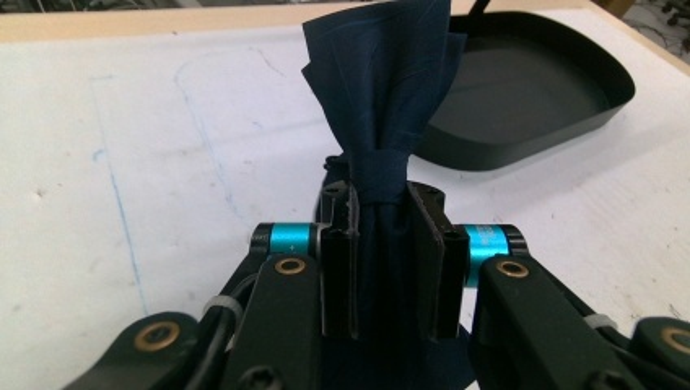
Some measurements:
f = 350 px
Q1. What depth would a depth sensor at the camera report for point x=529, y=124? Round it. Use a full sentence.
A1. The estimated depth of point x=529, y=124 from the camera is 12 inches.

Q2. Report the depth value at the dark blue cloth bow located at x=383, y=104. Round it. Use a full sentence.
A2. The dark blue cloth bow located at x=383, y=104 has a depth from the camera of 4 inches.

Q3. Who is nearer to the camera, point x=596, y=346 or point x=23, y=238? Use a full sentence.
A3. Comparing how far point x=596, y=346 and point x=23, y=238 are from the camera, the nearer is point x=596, y=346.

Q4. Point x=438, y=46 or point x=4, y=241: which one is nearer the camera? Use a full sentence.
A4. Checking point x=438, y=46 against point x=4, y=241, the one with less depth is point x=438, y=46.

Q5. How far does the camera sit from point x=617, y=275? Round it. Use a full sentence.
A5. Seen from the camera, point x=617, y=275 lies at a depth of 9 inches.

